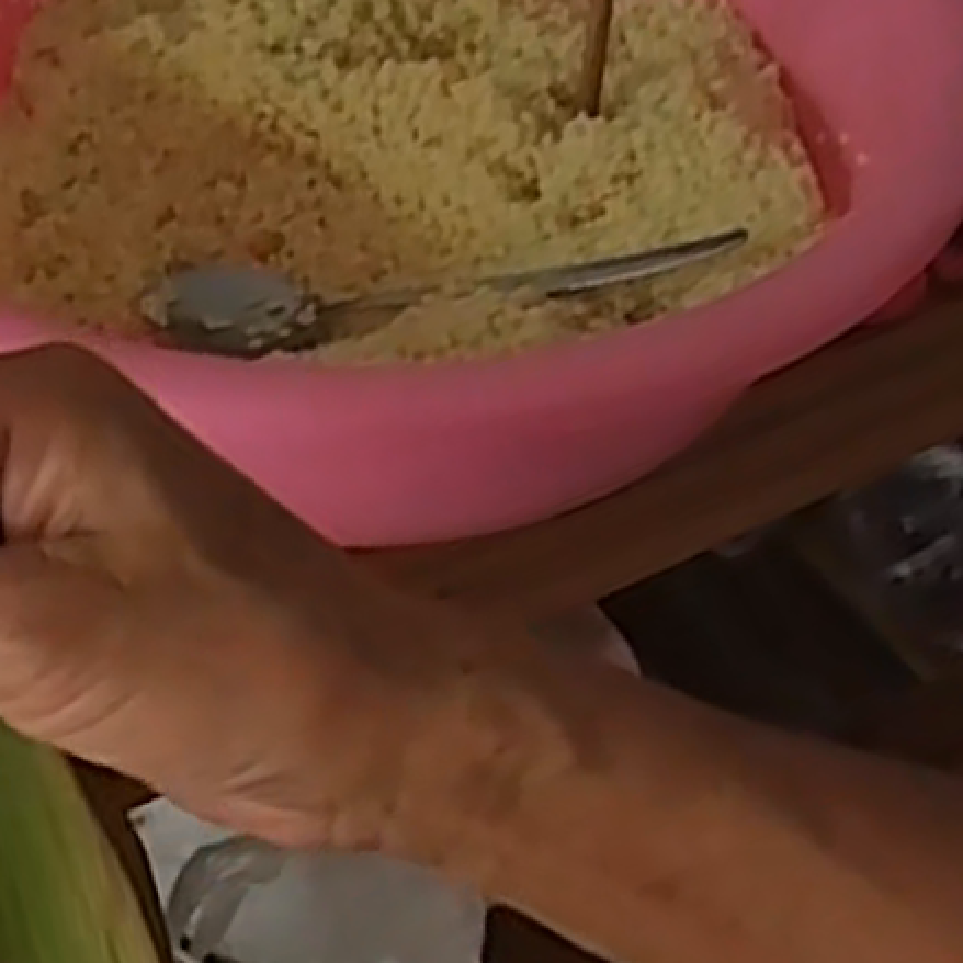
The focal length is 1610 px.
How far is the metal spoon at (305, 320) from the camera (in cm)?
48.7
